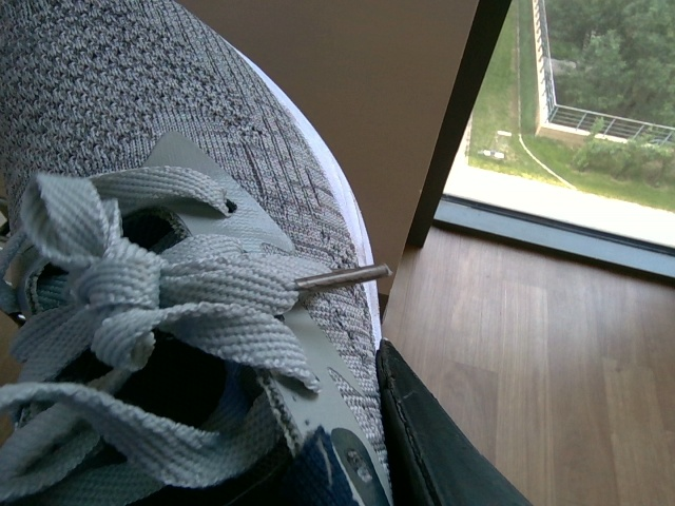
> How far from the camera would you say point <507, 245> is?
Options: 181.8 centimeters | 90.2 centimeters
90.2 centimeters
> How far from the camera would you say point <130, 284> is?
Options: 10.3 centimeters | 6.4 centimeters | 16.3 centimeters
6.4 centimeters
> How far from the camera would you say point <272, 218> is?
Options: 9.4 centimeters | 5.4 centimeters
9.4 centimeters
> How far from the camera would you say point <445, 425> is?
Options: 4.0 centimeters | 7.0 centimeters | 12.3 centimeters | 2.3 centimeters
7.0 centimeters
